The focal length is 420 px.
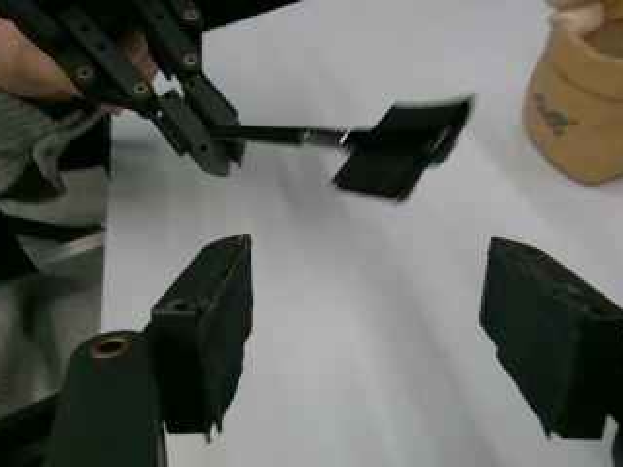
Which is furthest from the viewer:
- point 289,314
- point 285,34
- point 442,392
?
point 285,34

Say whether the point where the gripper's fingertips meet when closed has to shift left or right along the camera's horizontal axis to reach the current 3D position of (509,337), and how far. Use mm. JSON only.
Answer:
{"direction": "right", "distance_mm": 29}

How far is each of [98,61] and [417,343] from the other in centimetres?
19.6

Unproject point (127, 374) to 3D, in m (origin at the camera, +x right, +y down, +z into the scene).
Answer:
(-0.026, 0.020, 0.061)

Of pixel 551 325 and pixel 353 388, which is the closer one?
pixel 551 325

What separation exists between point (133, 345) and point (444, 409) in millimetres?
156

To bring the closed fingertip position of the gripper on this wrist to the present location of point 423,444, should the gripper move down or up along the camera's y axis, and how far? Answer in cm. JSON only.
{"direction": "down", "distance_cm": 8.1}

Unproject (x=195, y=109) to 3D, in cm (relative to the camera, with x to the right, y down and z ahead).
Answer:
(-5.6, -6.0, 20.5)

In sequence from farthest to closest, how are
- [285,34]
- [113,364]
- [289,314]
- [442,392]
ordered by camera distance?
[285,34] > [289,314] > [442,392] > [113,364]

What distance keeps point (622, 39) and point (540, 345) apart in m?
0.24

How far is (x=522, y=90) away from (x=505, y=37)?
7.6cm

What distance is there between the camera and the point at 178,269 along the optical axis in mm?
273

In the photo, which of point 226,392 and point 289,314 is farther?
point 289,314

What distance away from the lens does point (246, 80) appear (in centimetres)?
39.9

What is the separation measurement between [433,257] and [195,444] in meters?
0.15

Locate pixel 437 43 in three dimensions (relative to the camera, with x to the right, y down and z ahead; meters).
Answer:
(0.109, -0.164, 0.361)

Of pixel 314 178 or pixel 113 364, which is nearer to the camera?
pixel 113 364

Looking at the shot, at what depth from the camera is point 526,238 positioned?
22.3 cm

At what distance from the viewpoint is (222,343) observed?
0.08m

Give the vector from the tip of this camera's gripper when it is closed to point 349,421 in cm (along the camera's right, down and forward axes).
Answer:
(0.5, 7.7, 7.8)

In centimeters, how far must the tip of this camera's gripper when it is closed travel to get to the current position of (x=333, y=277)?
12.9

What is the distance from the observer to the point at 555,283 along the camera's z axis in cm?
7.4

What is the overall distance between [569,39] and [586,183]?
0.260ft

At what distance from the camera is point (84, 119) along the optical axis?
287 mm

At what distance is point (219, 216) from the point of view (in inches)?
11.56

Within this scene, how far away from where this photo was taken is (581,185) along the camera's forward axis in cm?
23.5

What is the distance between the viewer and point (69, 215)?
1.43 metres
